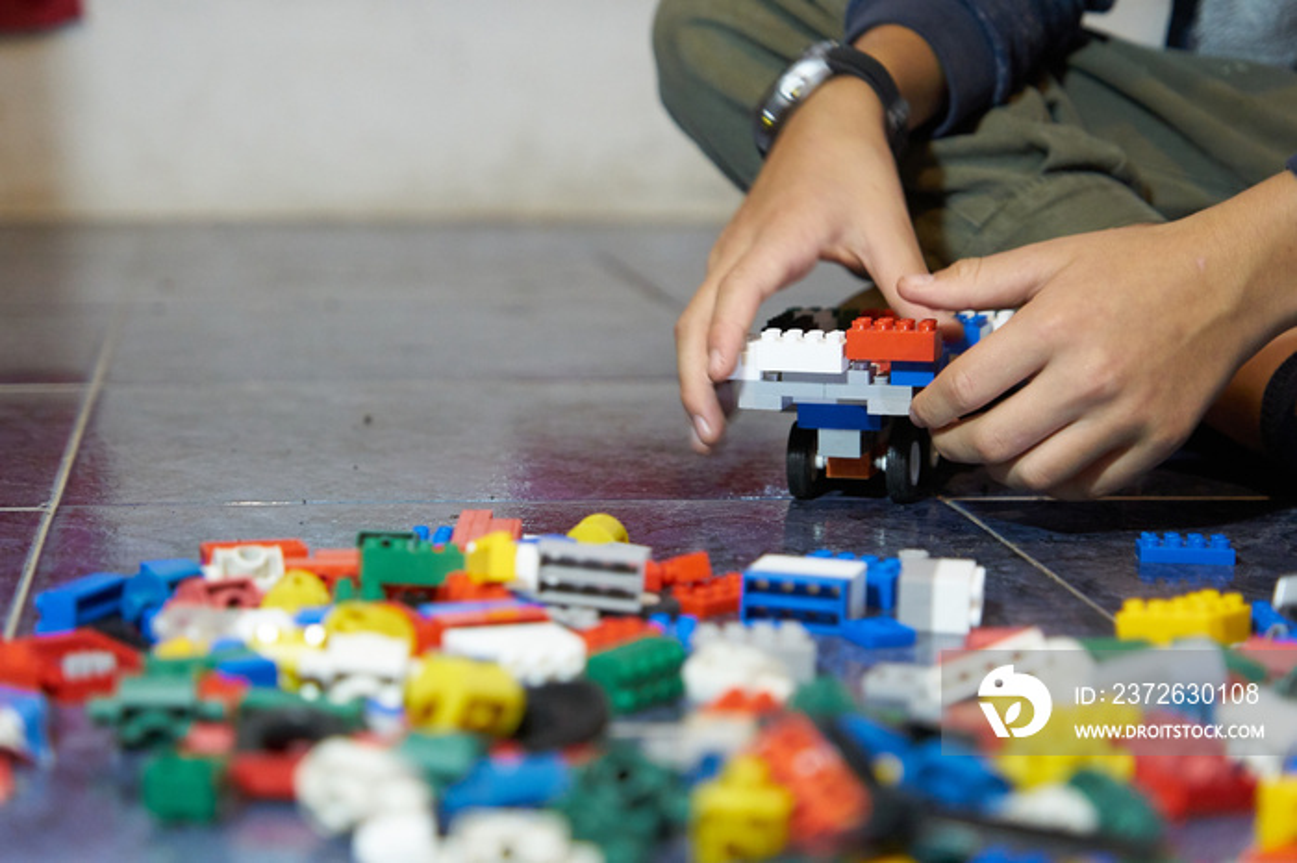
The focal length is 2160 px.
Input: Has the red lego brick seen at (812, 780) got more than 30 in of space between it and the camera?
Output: no
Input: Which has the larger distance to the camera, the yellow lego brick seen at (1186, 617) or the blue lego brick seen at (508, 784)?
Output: the yellow lego brick
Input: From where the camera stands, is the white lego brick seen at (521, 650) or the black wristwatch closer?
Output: the white lego brick
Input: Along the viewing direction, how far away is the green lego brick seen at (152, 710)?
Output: approximately 20.0 in
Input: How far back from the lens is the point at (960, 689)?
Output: approximately 21.3 in
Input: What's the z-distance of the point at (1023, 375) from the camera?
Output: approximately 25.8 in
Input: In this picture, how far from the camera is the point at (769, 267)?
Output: approximately 28.7 in
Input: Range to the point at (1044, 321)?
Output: approximately 25.5 in
